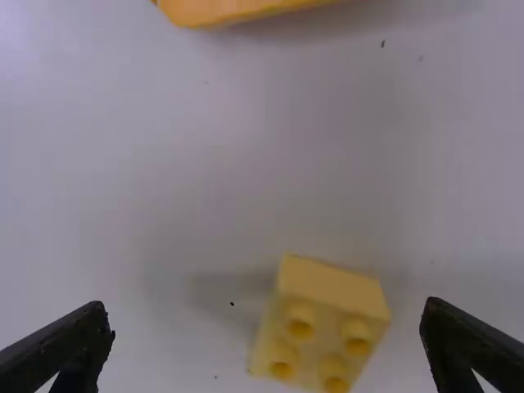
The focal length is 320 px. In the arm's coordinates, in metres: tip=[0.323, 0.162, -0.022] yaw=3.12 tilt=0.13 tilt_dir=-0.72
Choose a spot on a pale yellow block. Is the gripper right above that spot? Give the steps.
Pale yellow block: at (321, 327)
Going straight down, the gripper lands at: (265, 318)
Gap right in the picture ≈ 0.016 m
Gap up in the picture ≈ 0.002 m
Picture right, in the arm's axes = (cos(yaw), sin(yaw)) = (cos(3.12), sin(3.12)) = (-1.000, 0.022)
Picture up, in the arm's axes = (-sin(yaw), cos(yaw)) = (-0.022, -1.000)
Move = gap right · picture right + gap up · picture up = 0.016 · (-1.000, 0.022) + 0.002 · (-0.022, -1.000) = (-0.016, -0.002) m
Goal = tip + move = (0.323, 0.162) + (-0.016, -0.002) = (0.307, 0.160) m
Length of the move = √((-0.016)² + (-0.002)²) = 0.016 m
Lined up (within 0.02 m)? 0.016 < 0.02, so yes
